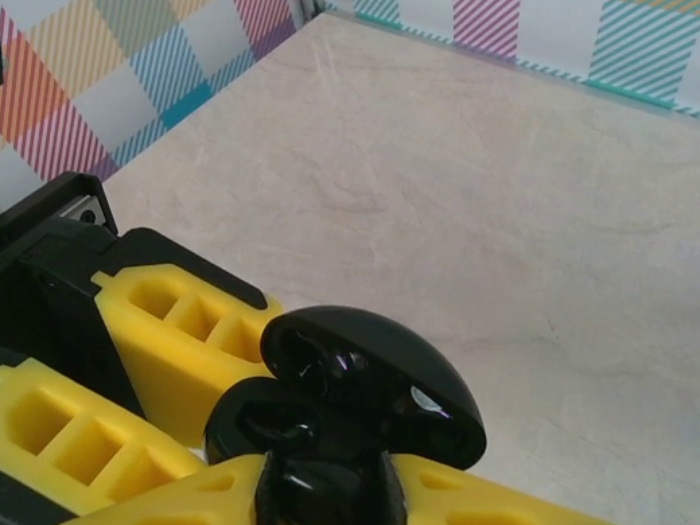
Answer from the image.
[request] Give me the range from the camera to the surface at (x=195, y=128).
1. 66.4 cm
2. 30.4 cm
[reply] 1. 66.4 cm
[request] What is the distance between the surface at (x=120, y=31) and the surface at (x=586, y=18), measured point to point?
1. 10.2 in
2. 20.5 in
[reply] 2. 20.5 in
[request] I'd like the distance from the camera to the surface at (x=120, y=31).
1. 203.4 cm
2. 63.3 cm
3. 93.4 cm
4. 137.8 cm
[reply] 2. 63.3 cm
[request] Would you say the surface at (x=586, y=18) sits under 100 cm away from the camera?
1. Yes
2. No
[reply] 1. Yes
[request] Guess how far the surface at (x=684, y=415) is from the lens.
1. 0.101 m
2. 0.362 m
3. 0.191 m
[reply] 2. 0.362 m
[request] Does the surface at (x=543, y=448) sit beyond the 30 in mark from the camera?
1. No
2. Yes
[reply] 1. No
